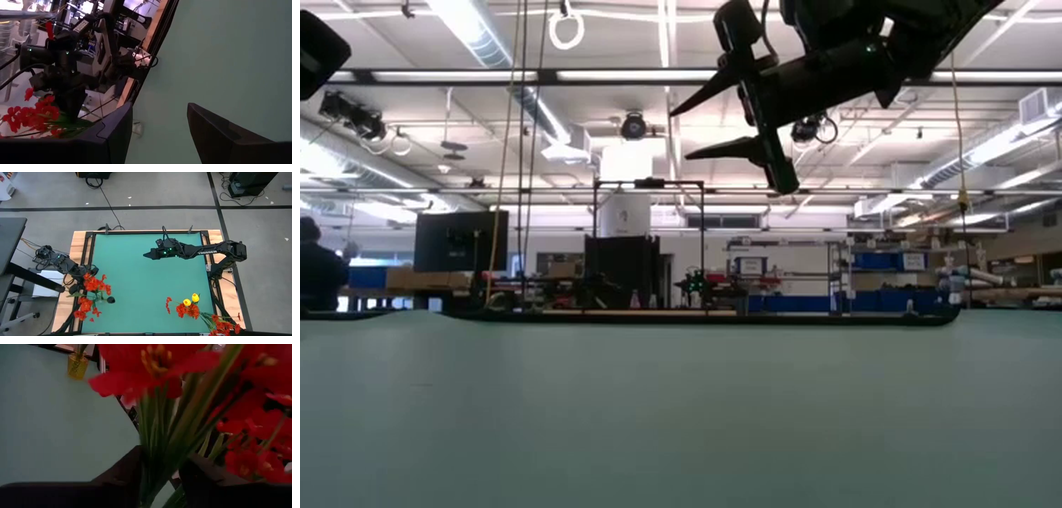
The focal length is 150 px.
Taken left-right from the claw, the green stems near x=157, y=463 is located 0.4 centimeters left.
The estimated depth of the green stems near x=157, y=463 from the camera is 8.7 centimeters.
